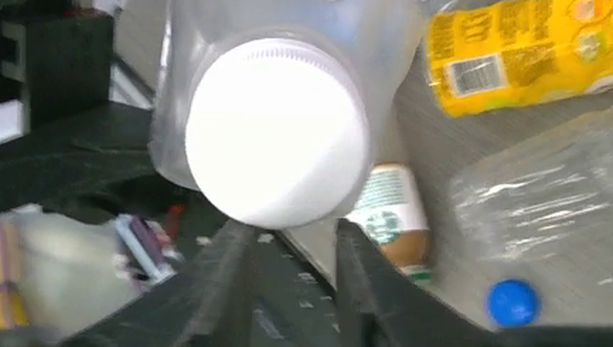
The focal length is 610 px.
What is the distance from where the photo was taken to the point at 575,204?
34.2 centimetres

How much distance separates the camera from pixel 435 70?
36.5cm

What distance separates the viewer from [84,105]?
25.2 centimetres

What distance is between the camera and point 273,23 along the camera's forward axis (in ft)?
0.49

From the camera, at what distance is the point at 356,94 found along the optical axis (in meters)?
0.13

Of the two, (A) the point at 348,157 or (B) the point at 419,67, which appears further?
(B) the point at 419,67

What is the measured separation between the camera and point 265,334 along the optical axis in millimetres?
511

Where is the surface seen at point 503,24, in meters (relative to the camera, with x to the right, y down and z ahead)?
(0.111, -0.084, 0.343)

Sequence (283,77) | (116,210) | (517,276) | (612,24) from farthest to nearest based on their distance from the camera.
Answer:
(116,210) > (517,276) > (612,24) > (283,77)

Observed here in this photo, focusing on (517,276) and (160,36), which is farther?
(160,36)

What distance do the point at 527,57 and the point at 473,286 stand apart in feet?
0.51

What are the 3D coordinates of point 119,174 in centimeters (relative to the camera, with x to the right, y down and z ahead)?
(-6.8, 0.0, 22.4)

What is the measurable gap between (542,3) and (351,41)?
0.759 feet

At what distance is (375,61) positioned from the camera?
153 mm

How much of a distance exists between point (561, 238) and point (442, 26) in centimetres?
14.8

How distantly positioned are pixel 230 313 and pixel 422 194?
34.7cm

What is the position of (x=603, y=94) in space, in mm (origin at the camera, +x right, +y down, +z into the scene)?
(180, -48, 368)

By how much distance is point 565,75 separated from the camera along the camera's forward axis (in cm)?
33.7

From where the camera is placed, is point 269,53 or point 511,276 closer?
point 269,53

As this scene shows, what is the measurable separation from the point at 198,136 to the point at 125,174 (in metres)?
0.10

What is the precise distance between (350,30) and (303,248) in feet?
1.20

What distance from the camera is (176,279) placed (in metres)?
0.10

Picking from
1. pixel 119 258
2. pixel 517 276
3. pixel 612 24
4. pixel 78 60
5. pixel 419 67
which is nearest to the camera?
pixel 78 60
